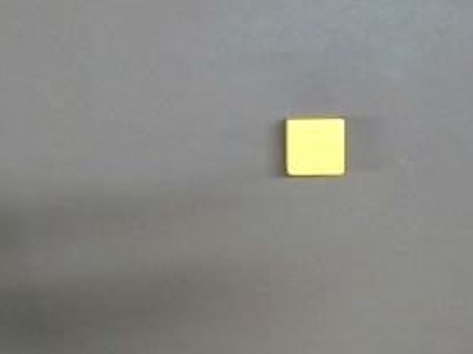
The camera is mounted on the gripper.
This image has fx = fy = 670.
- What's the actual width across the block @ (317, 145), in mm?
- 59 millimetres
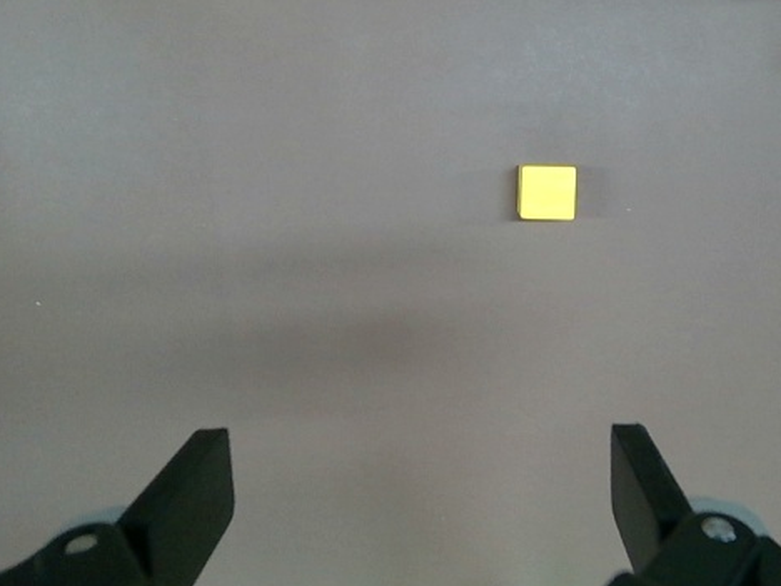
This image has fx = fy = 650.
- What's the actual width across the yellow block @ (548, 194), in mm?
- 56 millimetres
